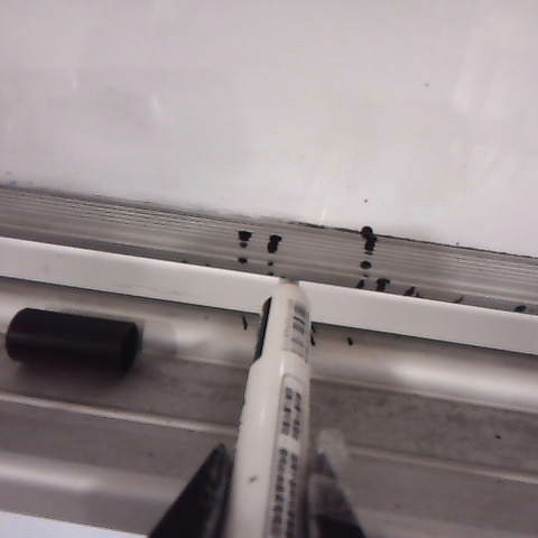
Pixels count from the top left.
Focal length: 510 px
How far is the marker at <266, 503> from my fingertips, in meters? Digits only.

0.012

